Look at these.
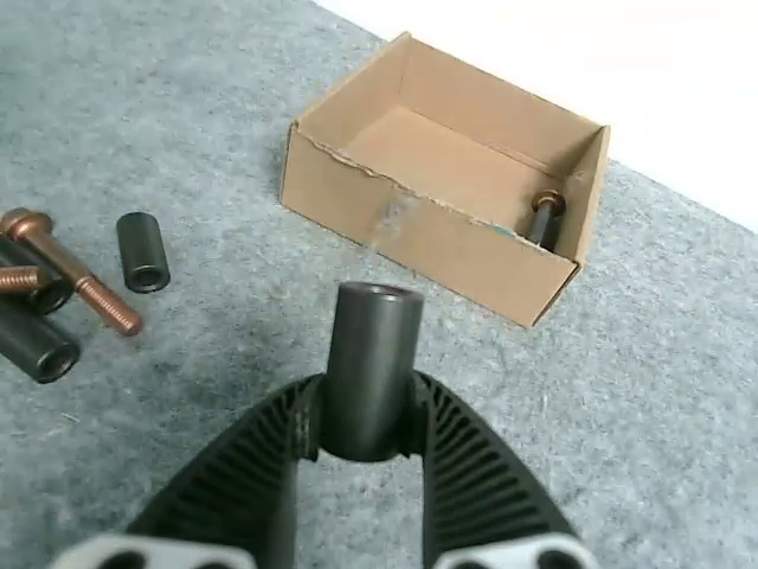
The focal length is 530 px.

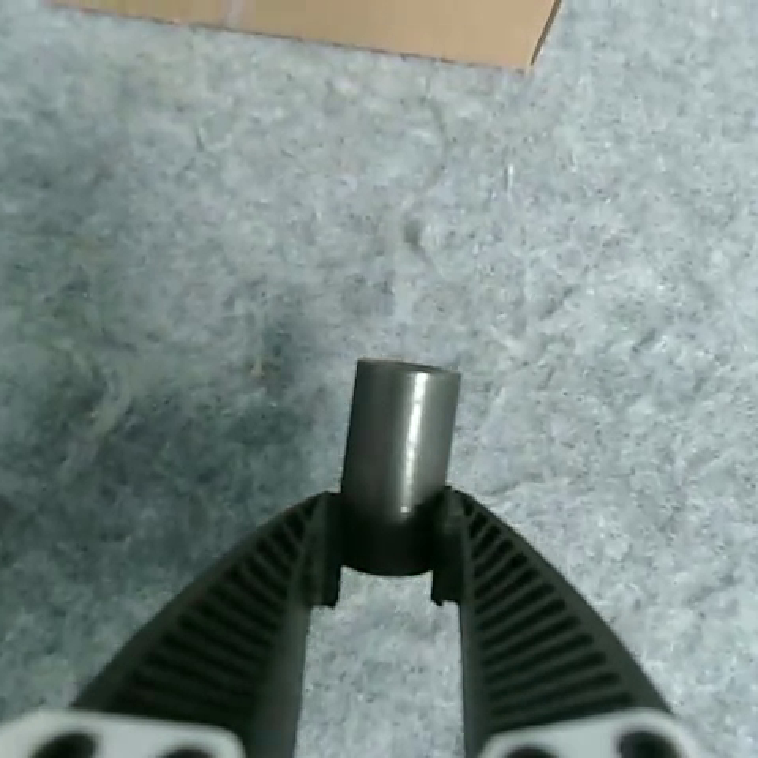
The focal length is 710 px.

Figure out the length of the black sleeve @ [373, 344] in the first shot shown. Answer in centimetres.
I'd guess 3.7 cm.
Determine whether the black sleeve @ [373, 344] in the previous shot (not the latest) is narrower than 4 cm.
yes
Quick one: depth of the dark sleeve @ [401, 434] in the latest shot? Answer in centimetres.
Approximately 12.3 cm.
